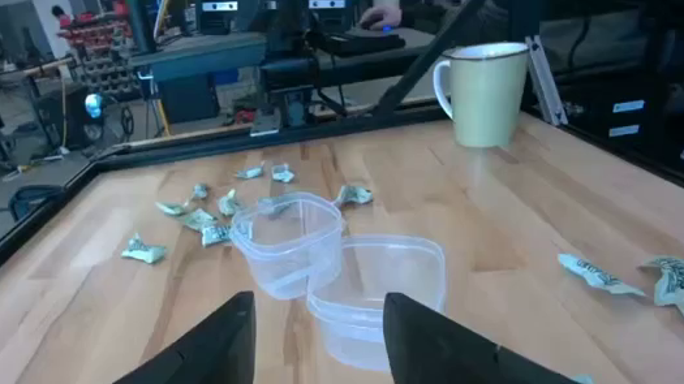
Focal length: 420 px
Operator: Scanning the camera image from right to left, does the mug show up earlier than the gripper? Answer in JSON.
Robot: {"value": "yes"}
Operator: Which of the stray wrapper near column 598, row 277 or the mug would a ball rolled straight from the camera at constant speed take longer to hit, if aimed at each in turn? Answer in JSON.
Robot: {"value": "the mug"}
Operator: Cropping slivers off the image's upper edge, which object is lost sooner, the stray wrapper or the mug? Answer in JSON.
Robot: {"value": "the mug"}
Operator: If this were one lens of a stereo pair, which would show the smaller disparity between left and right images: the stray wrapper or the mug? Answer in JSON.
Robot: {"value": "the mug"}
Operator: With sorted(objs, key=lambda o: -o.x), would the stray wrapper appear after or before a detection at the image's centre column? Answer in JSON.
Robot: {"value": "before"}
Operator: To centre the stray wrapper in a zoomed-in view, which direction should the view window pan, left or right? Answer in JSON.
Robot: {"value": "right"}
